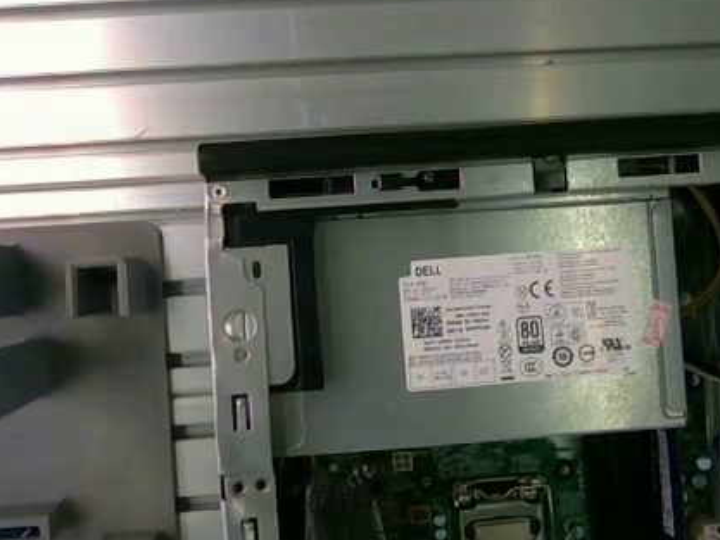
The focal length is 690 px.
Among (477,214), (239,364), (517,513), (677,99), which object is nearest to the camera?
(239,364)

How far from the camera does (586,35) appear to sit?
0.40m

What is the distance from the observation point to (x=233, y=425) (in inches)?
8.16

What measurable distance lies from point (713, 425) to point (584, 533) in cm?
9.3

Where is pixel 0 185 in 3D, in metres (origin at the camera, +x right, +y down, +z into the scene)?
(-0.199, -0.047, 0.361)

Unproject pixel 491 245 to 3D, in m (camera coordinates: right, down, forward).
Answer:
(0.042, -0.008, 0.228)

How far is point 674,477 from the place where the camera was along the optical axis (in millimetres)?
356

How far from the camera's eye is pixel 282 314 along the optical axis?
0.21m

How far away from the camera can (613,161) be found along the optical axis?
0.22 metres

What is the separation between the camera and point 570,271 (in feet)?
0.76

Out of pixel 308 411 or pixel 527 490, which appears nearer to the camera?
pixel 308 411

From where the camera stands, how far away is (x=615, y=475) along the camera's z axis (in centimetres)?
37.7

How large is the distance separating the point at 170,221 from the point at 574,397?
23.4 cm

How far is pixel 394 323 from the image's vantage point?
22.5 centimetres

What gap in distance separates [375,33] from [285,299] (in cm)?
22.7

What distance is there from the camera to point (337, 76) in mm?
381

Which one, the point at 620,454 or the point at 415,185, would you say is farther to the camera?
the point at 620,454

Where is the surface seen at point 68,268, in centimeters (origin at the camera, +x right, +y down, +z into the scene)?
(-14.2, -0.1, 32.1)

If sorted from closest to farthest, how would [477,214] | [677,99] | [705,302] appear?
[477,214] → [705,302] → [677,99]

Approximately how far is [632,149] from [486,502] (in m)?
0.22

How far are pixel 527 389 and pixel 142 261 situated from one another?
0.22 m
